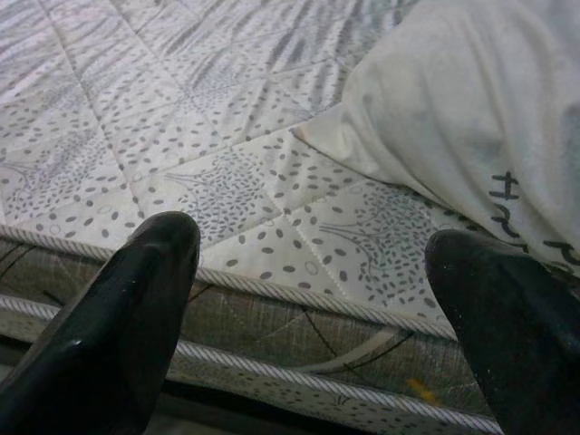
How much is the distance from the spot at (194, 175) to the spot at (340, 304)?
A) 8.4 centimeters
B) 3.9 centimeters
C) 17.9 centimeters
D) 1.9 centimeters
C) 17.9 centimeters
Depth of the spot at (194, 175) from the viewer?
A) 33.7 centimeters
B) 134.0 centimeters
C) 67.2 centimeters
A) 33.7 centimeters
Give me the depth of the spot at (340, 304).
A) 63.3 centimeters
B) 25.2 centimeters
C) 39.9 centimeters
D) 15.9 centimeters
B) 25.2 centimeters
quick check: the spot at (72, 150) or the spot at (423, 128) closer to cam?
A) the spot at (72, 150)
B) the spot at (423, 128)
B) the spot at (423, 128)
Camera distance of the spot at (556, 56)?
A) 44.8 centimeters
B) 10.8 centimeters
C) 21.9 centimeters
C) 21.9 centimeters
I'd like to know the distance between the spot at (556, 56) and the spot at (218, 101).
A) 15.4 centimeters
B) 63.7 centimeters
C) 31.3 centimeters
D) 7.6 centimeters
C) 31.3 centimeters
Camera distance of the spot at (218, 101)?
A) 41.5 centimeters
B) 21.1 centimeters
A) 41.5 centimeters
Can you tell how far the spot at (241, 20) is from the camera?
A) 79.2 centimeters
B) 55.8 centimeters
B) 55.8 centimeters
